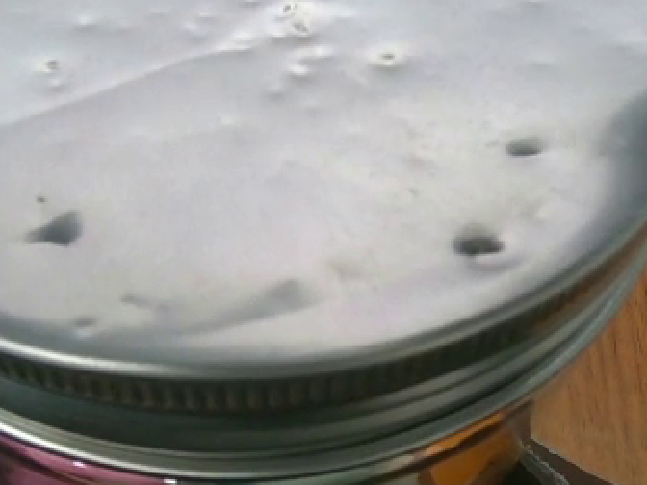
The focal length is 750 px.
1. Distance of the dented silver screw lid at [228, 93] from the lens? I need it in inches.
Somewhere near 2.5 in.
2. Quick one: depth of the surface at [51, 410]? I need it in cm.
Approximately 5.2 cm.
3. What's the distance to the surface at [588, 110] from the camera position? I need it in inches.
I'd say 2.5 in.
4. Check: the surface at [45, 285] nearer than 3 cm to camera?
no
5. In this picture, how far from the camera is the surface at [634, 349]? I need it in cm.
About 17.1 cm from the camera.
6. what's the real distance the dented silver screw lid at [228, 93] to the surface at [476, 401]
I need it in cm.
It's about 3.2 cm.
